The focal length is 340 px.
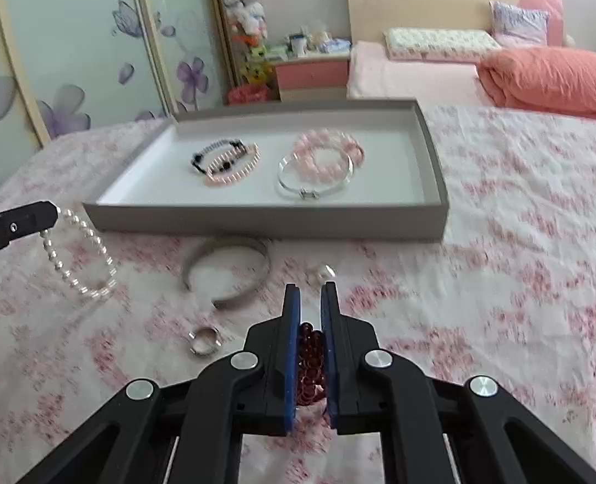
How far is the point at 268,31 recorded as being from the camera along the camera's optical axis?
6.388ft

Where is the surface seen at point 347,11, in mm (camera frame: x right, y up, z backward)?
(304, 1445, -1774)

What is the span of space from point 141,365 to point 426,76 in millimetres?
1541

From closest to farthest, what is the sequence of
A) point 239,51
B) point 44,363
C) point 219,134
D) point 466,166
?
point 44,363
point 466,166
point 219,134
point 239,51

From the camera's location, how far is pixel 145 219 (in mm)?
271

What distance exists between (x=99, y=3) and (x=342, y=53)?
1.328m

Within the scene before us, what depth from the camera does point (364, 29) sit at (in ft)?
5.793

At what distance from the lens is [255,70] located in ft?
6.380

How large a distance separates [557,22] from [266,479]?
2.547 metres

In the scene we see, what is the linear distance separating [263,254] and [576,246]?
24.6 centimetres

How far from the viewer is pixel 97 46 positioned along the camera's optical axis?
1.008 meters

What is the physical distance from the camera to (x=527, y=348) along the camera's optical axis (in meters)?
0.158

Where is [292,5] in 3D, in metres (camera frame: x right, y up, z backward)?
(-0.051, 1.511, -1.799)

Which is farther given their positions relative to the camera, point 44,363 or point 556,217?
point 556,217

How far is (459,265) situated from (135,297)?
235mm

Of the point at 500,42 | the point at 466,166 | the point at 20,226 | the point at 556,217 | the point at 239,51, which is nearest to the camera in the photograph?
the point at 20,226

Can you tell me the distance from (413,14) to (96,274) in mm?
2149

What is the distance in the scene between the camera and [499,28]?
146.8 cm

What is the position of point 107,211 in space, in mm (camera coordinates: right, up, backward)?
(-174, 24, -275)

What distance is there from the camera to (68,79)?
35.97 inches

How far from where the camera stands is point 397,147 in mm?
333

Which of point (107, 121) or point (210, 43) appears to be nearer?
point (107, 121)

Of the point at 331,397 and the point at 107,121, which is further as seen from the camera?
the point at 107,121
